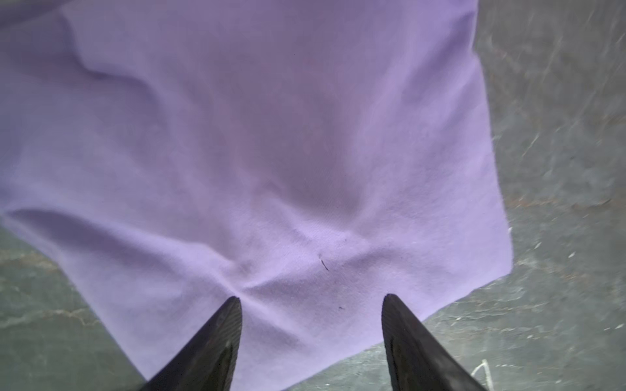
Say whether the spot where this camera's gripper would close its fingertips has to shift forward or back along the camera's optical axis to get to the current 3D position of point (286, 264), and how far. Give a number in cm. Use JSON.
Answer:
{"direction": "forward", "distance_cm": 4.0}

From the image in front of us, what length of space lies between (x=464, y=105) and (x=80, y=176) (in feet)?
0.649

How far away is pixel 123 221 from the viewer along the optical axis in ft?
0.364

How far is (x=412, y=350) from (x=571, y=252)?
20.3 cm

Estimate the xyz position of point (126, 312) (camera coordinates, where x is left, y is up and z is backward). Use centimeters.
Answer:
(10.7, -6.8, -12.5)

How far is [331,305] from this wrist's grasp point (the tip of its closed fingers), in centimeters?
5.8

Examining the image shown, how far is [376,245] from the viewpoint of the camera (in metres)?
0.138

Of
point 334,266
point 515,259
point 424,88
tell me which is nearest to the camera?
point 424,88

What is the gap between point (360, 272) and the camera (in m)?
0.143

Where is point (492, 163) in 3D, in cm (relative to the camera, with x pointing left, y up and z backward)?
(-11.2, 1.3, -13.7)

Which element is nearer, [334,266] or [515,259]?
[334,266]

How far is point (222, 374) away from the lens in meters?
0.079

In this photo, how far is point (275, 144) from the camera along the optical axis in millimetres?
112

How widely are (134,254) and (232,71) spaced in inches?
4.05

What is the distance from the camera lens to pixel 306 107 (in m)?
0.109

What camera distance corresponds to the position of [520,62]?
0.398 ft

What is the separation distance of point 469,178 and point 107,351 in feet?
0.785

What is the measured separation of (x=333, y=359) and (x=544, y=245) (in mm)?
178

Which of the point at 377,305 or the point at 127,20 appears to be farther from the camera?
the point at 377,305

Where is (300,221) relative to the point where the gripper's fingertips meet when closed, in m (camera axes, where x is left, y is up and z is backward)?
(0.007, 0.032, -0.033)

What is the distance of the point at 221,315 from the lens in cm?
7.9

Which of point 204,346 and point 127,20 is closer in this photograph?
point 204,346

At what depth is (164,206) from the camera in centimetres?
11.2

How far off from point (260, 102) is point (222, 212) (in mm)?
58

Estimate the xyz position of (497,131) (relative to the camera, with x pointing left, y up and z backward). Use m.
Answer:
(-0.110, 0.030, -0.131)

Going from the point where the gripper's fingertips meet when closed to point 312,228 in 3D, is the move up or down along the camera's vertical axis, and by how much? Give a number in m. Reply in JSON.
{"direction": "up", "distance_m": 0.028}

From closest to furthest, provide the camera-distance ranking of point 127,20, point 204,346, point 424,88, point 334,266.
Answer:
point 204,346, point 127,20, point 424,88, point 334,266
